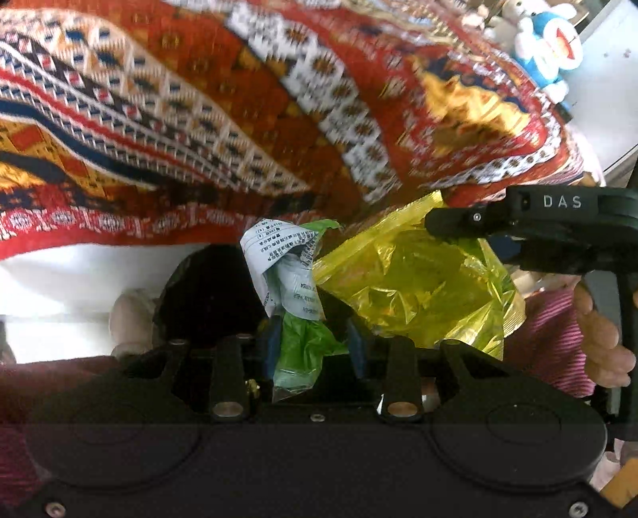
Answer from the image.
Q: At what distance from the camera does the green-and-white wrapper at [297, 303] appear (millimeters)? Tell me briefly.
A: Somewhere near 151mm.
Q: The patterned cloth at [279, 100]: less than 100mm from camera? Write 1 for yes and 0 for no.
A: 0
Q: What is the depth value of the surface at [474, 474] (millimeters)? Tell me briefly.
A: Around 36mm.
